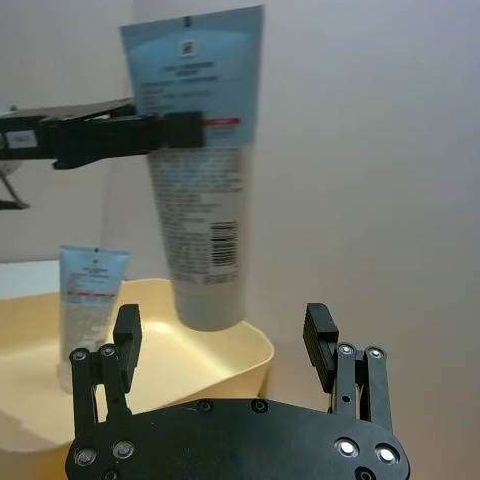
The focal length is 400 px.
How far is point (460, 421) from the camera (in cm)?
35.2
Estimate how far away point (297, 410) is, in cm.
11.8
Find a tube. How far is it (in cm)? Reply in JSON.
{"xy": [196, 63], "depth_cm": 19.2}
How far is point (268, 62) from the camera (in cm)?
51.2
